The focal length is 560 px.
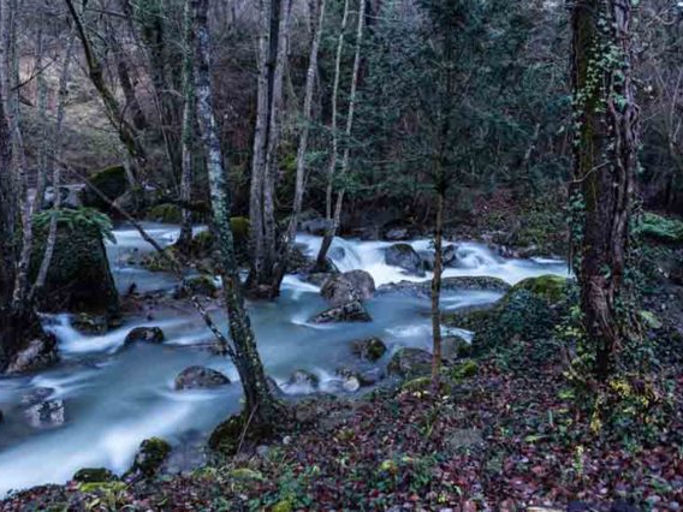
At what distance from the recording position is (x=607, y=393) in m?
5.58

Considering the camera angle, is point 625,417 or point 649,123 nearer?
point 625,417

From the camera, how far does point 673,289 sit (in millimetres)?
10041

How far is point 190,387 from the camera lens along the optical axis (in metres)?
9.77

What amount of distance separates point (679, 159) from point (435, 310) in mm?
15034

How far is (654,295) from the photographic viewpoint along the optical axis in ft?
31.4

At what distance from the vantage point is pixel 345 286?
15026 mm

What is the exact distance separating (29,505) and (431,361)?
6.49 m

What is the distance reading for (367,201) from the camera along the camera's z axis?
20.7 metres

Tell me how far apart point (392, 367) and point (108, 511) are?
598 cm

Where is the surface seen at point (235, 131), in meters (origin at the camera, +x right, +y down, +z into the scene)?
(-4.18, -4.89, 21.86)

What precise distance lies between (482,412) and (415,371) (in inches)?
120

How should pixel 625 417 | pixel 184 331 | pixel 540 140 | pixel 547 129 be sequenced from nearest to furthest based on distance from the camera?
pixel 625 417
pixel 547 129
pixel 540 140
pixel 184 331

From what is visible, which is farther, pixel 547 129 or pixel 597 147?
pixel 547 129

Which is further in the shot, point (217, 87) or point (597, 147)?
point (217, 87)

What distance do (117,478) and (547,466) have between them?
5.27m

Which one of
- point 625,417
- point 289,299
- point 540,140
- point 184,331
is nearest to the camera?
point 625,417

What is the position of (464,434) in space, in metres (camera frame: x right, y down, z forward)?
(1.33, 1.93, 6.05)

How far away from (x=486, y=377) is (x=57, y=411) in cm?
672

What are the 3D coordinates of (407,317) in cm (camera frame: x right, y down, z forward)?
(159, 151, 1358)

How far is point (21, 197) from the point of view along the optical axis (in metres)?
10.5

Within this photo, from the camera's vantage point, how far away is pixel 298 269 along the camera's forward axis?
1688cm

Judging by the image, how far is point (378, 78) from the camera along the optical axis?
24.5 ft
